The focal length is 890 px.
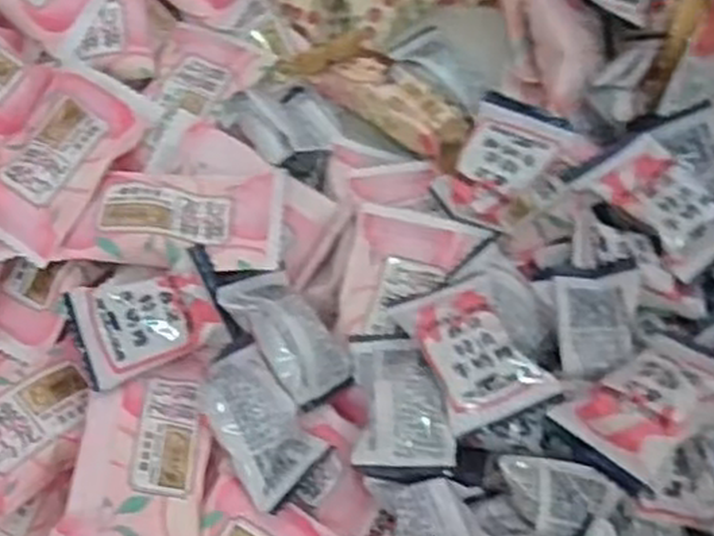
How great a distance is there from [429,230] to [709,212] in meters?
0.078

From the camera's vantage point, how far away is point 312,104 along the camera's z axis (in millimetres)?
326

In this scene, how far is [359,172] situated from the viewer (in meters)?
0.316

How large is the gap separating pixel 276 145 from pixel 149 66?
0.191ft

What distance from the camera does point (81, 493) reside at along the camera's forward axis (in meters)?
0.229

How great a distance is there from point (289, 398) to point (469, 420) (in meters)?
0.049

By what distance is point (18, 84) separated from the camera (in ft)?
0.944

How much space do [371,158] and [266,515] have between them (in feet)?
0.450

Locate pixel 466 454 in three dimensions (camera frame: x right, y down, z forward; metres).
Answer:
(0.029, 0.053, 0.263)

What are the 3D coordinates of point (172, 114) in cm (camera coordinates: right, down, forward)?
(-6.5, -5.4, 30.5)

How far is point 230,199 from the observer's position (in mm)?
288

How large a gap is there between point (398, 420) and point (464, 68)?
0.498 ft

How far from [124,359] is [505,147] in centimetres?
13.9

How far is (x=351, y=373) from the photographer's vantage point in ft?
0.906

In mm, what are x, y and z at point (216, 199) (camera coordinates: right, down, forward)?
(-46, -22, 287)

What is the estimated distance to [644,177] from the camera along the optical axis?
0.297 m

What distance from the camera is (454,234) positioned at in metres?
0.295

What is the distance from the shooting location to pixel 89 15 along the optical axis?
0.309m
